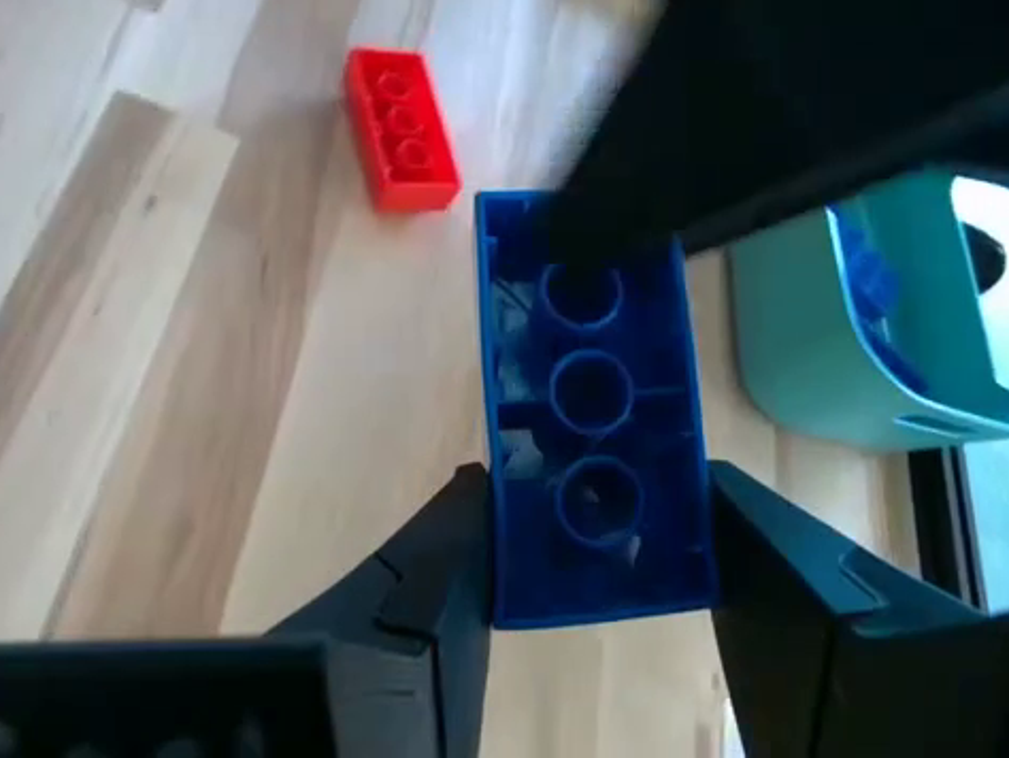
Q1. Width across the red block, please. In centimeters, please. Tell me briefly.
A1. Maybe 3.6 cm.

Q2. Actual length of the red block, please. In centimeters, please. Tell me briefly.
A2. About 6.9 cm.

